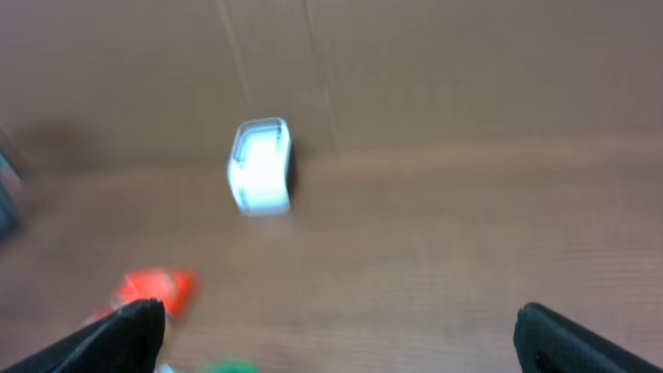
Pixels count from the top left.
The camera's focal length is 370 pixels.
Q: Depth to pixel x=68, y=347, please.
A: The camera is separated from pixel x=68, y=347 by 2.7 in.
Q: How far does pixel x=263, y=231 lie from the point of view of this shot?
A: In camera coordinates, pixel x=263, y=231 has a depth of 21.8 in.
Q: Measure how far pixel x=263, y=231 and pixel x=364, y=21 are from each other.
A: distance from pixel x=263, y=231 to pixel x=364, y=21 is roughly 13.9 in
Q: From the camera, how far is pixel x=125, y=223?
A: In this image, the depth of pixel x=125, y=223 is roughly 25.5 in.
